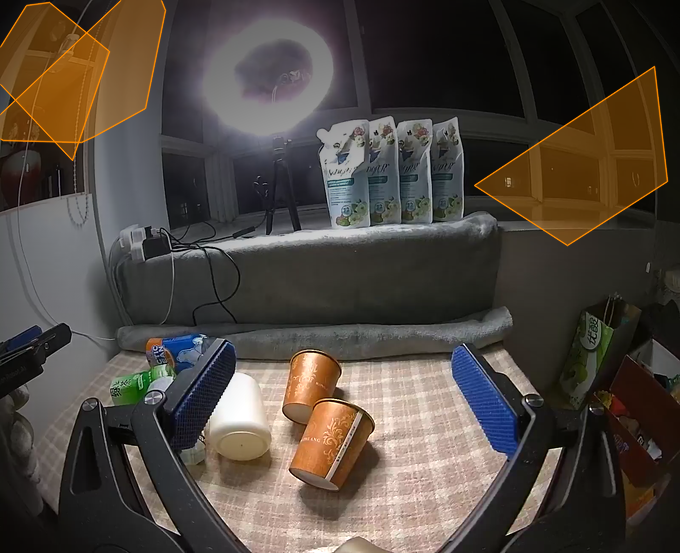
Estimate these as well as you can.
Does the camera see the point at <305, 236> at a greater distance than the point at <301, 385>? yes
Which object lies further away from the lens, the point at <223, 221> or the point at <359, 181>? point at <223, 221>
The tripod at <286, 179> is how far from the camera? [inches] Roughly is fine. 19
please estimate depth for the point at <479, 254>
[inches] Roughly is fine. 16
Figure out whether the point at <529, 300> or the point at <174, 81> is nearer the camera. point at <529, 300>
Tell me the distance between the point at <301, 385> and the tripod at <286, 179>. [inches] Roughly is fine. 15
